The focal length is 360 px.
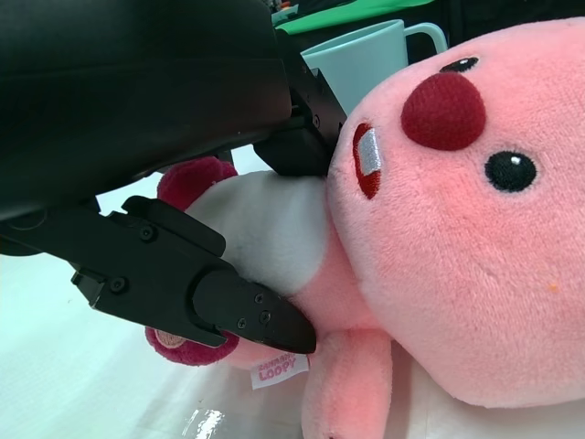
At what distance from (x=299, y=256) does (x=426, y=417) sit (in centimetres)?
6.5

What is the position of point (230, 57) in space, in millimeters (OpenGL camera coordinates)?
(-14, 34, -75)

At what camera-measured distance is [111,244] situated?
7.7 centimetres

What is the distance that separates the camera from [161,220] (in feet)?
0.296

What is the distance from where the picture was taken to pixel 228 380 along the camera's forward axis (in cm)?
15.2

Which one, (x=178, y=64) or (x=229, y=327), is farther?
(x=229, y=327)

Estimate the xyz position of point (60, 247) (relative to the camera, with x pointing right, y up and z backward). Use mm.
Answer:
(-47, -6, -71)

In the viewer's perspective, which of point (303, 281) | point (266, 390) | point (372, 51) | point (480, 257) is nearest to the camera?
point (480, 257)

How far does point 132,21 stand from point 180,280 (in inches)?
2.18

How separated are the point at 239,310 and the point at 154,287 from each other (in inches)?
0.90

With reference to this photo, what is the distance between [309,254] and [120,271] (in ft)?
0.162

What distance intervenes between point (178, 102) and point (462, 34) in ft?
2.480

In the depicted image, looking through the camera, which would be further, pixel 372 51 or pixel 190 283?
pixel 372 51

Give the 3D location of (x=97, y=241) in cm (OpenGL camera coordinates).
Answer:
(-4.2, -0.5, -7.5)

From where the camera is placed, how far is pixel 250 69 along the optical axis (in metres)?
0.079

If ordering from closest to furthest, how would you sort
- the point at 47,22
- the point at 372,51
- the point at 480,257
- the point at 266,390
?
the point at 47,22
the point at 480,257
the point at 266,390
the point at 372,51

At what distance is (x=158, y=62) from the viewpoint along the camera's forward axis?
0.064 meters

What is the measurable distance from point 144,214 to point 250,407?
9.0 centimetres

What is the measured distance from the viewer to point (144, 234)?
82mm

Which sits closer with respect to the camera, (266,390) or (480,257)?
(480,257)

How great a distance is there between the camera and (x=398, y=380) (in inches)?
4.88

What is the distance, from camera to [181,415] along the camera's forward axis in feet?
0.474

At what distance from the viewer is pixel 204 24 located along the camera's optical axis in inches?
2.75
